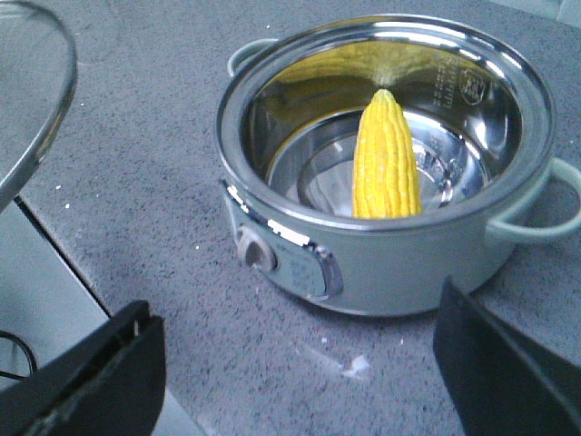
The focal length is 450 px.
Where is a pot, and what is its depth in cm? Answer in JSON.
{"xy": [477, 104], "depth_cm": 36.9}
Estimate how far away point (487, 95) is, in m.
0.356
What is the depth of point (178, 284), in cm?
41.0
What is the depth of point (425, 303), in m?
0.323
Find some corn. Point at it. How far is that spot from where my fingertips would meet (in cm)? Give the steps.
Where the fingertips would meet: pixel (299, 330), depth ~ 11.7 cm
Corn: pixel (386, 183), depth ~ 32.9 cm
Forward = object depth - fingertip depth = 32.9 - 11.7 = 21.2 cm
Right of the fingertips ~ 7.0 cm
Down from the fingertips ~ -4.9 cm
Total distance = sqrt(forward**2 + right**2 + down**2) = sqrt(21.2**2 + 7.0**2 + (-4.9)**2) = 22.9 cm
